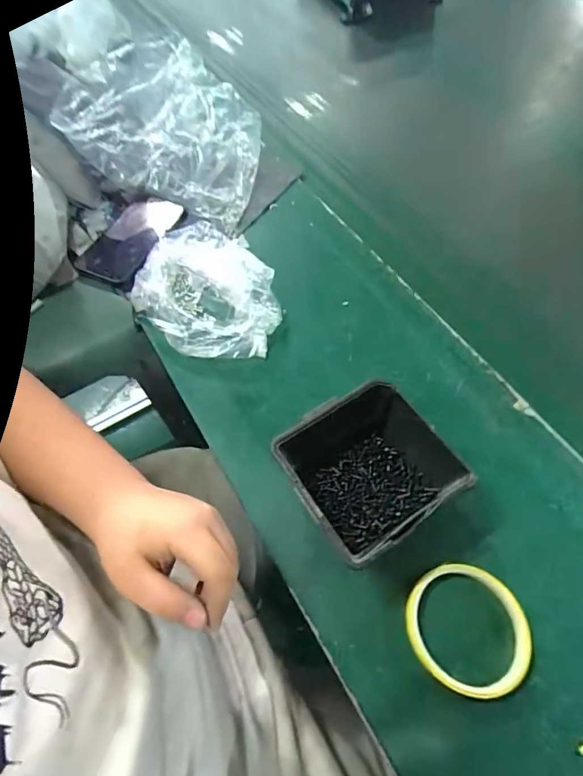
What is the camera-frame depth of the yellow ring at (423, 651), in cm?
34.2
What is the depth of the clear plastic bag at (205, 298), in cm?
51.1
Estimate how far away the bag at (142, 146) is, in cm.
60.9
